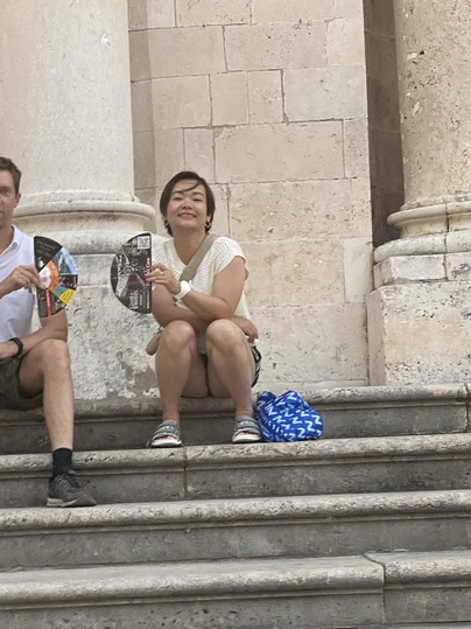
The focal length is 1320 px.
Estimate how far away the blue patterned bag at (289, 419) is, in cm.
480.9
